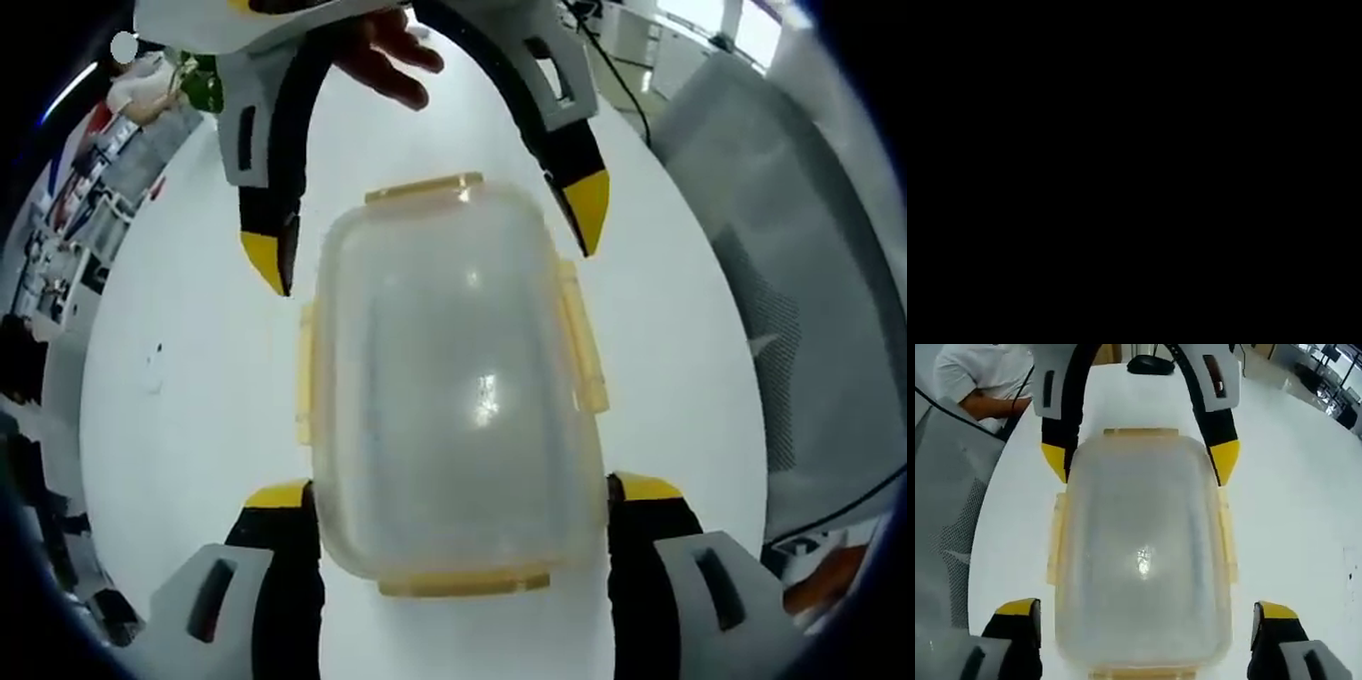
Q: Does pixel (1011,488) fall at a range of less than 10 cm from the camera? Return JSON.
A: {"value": false}
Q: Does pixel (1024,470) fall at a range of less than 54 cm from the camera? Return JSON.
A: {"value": true}
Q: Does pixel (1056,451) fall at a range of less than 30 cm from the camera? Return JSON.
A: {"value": true}
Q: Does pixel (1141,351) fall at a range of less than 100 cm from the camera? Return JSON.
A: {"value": false}
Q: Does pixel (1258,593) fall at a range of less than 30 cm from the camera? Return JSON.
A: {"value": true}
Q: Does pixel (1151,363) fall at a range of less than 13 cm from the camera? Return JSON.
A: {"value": false}
